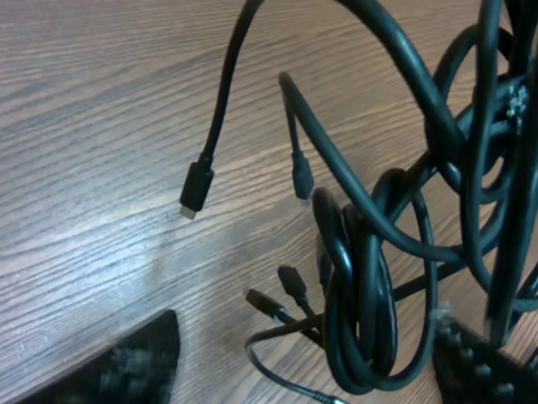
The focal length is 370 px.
Q: I need to center on the small plug at (201, 174). Shift left or right?
A: left
Q: How far in the gripper's pointing direction does the small plug at (201, 174) lie beyond the fingertips? [cm] Round it.
A: 8
Q: camera view, up or down, to get the fingers pointed at the small plug at (201, 174)
A: up
